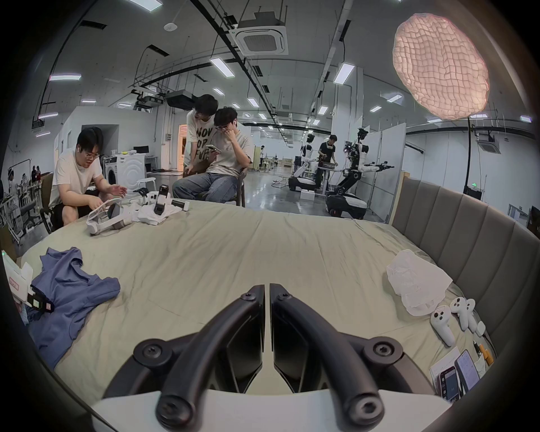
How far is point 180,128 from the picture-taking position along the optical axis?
6.037 metres

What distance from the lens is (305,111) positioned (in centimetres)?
644.4

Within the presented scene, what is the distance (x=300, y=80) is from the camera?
5014mm

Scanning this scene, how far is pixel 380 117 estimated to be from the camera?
517.9 centimetres

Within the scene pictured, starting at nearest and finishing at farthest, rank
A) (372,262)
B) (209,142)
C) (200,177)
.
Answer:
(372,262) → (200,177) → (209,142)

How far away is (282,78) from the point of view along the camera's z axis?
5.143 m

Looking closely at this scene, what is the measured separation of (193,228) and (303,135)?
7241mm

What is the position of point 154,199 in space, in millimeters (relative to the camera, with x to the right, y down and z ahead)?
(-634, -93, 724)

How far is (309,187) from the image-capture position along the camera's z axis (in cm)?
381.0

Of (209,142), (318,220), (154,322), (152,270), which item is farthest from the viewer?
(209,142)

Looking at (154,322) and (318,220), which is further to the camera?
(318,220)

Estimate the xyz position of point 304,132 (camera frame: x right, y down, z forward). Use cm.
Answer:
(156.6, -387.6, 661.5)

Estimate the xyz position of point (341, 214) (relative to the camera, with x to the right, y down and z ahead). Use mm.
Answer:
(1162, -34, 2428)

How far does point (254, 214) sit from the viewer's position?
0.874 metres

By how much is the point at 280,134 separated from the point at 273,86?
2413 millimetres

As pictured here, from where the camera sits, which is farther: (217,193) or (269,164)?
(269,164)

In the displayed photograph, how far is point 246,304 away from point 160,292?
1.208ft

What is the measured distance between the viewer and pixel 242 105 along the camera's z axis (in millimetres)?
6472

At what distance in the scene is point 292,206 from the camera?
2848 millimetres

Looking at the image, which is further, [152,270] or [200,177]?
[200,177]

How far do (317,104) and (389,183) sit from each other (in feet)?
18.598

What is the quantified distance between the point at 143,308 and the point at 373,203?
11.872ft

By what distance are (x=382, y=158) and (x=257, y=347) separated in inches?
138.12
